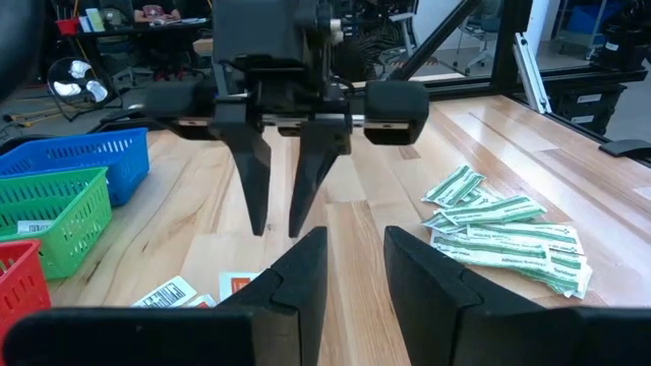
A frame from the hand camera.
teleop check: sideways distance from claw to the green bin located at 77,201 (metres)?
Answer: left by 0.226 metres
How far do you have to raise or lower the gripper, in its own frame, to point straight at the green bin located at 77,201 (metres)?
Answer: down by 0.053 metres
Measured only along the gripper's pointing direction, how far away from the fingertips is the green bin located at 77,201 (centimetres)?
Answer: 16.2 centimetres
